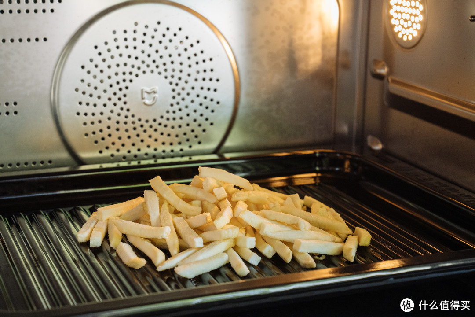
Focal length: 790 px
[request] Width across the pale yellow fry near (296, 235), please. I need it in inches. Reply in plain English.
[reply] I'd estimate 0.4 inches.
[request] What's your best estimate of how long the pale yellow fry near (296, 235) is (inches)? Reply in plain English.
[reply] Roughly 2.5 inches at its longest.
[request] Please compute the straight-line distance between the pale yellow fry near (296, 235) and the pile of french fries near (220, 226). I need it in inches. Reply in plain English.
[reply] The distance is about 2.5 inches.
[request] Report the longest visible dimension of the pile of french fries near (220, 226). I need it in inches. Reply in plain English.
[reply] That's around 9.6 inches.
